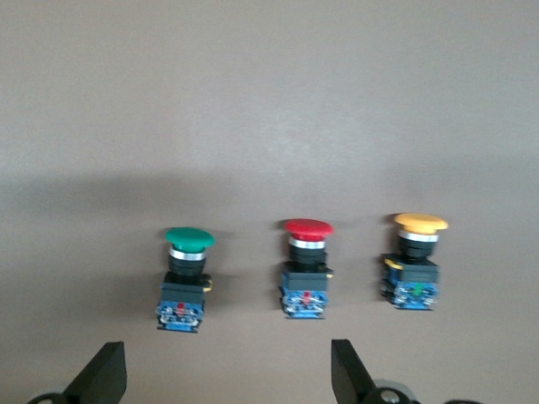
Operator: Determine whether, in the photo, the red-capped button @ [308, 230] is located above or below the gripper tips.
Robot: Above.
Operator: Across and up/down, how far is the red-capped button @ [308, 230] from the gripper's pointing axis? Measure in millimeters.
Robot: right 55 / up 39
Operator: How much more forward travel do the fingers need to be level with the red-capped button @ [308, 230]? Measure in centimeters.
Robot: 10.8
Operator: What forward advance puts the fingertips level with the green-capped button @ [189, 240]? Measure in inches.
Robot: 4.0
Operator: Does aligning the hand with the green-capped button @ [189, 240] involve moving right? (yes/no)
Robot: No.
